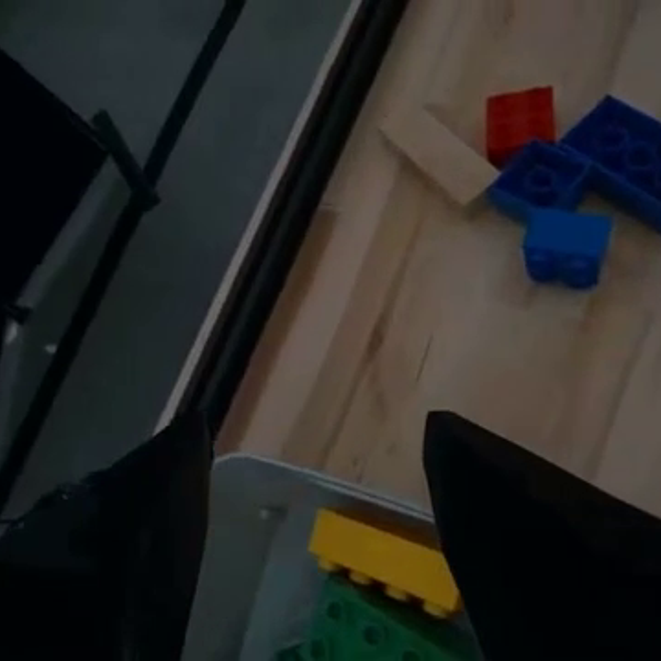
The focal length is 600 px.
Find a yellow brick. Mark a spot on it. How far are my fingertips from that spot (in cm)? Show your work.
Where the fingertips would meet: at (332, 440), depth: about 11.0 cm
Yellow brick: at (384, 562), depth: about 24.0 cm
Ahead = object depth - fingertip depth = 24.0 - 11.0 = 13.0 cm
Right of the fingertips: about 3.3 cm
Down from the fingertips: about 7.3 cm
Distance = sqrt(ahead^2 + right^2 + down^2) = sqrt(13.0^2 + 3.3^2 + 7.3^2) = 15.3 cm
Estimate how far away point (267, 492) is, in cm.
26.9
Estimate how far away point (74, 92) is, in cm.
192.7
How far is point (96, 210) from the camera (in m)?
1.710
